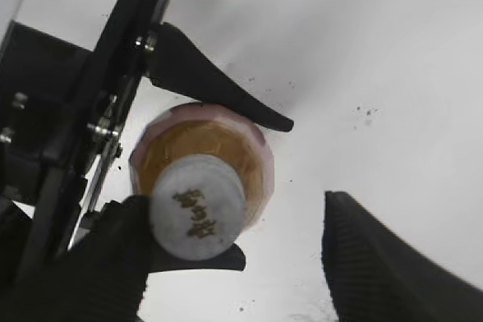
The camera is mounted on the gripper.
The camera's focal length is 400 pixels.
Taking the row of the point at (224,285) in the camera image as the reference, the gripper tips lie above it.
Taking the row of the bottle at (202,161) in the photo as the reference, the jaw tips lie below it.
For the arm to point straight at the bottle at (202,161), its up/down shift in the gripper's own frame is 1.9 cm up.
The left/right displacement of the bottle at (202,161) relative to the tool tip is 1.1 cm to the left.
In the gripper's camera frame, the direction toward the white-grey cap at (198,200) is up.
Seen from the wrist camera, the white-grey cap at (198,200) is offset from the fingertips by 1.2 cm to the left.
